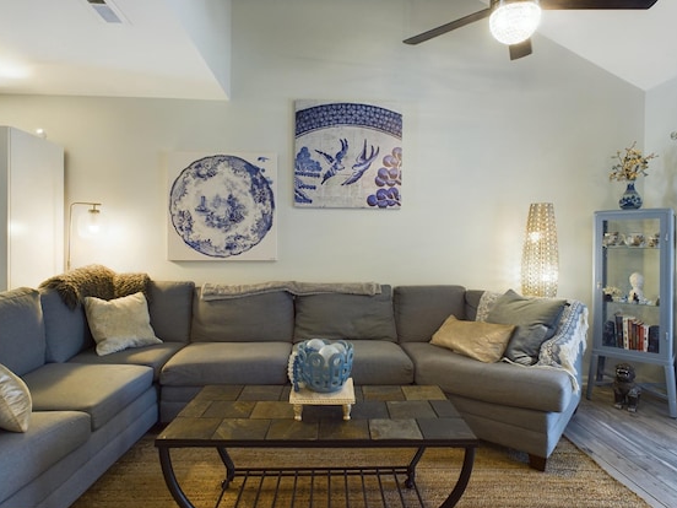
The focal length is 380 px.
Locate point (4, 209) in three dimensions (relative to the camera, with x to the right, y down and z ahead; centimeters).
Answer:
(-226, -30, 262)

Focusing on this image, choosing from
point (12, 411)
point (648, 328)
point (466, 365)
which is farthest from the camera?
point (648, 328)

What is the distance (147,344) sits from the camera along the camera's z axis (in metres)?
2.73

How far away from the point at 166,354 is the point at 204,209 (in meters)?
1.20

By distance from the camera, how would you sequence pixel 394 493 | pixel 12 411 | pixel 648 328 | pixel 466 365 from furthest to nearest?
pixel 648 328
pixel 466 365
pixel 394 493
pixel 12 411

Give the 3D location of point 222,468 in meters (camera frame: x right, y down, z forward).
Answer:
(-0.61, 1.13, 2.07)

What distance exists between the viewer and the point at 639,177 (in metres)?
3.26

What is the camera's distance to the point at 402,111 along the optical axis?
324 centimetres

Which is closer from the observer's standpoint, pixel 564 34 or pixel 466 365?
pixel 466 365

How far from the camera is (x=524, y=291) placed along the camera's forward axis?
3.07 metres

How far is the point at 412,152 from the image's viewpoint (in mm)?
3270

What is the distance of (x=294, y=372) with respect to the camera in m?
1.69

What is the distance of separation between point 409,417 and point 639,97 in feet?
11.4

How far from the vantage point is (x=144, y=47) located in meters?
2.36

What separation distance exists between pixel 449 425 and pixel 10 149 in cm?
319

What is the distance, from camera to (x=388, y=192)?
3.25 m

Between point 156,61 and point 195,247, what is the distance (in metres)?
1.39

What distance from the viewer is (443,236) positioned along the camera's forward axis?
3.30 m

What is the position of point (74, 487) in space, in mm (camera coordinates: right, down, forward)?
(-1156, 1022, 1721)

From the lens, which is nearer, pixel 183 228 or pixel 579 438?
pixel 579 438

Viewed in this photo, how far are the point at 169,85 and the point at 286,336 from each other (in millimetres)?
2116

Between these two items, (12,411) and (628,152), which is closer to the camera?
(12,411)

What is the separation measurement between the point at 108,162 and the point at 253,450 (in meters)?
2.54
